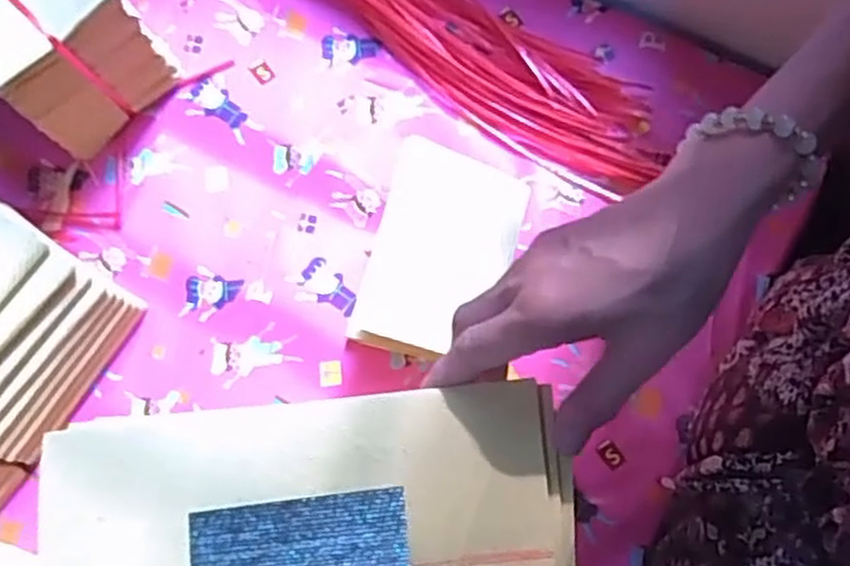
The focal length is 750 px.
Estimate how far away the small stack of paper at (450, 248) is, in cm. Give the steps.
Edge pixels: (470, 158), (411, 356)
Actual span ~ 17.7 cm
Span in the image = sqrt((470 - 411)**2 + (356 - 158)**2) = 207 px
Distance from the camera = focal length * actual span / span in the image = 750 * 17.7 / 207 = 64.1 cm
